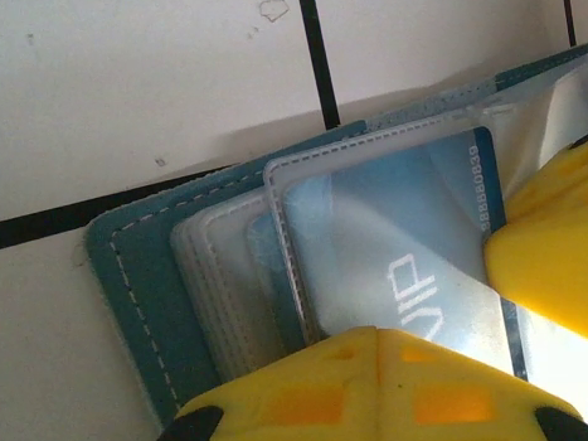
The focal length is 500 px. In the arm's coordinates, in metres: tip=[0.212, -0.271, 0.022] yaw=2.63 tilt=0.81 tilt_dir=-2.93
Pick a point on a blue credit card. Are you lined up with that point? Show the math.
Blue credit card: at (398, 247)
Going straight down, the gripper lands at: (328, 337)
Error right in the image: about 0.008 m
Error up in the image: about 0.020 m
Image right, in the arm's axes = (cos(yaw), sin(yaw)) = (cos(2.63), sin(2.63)) = (-0.872, 0.490)
Image up, in the arm's axes = (-sin(yaw), cos(yaw)) = (-0.490, -0.872)
Move = error right * image right + error up * image up = 0.008 * (-0.872, 0.490) + 0.020 * (-0.490, -0.872) = (-0.017, -0.014) m
Goal = tip + move = (0.212, -0.271) + (-0.017, -0.014) = (0.195, -0.285) m
Distance to move = sqrt((-0.017)^2 + (-0.014)^2) = 0.022 m
Lined up (within 0.02 m)? 0.022 >= 0.02, so no
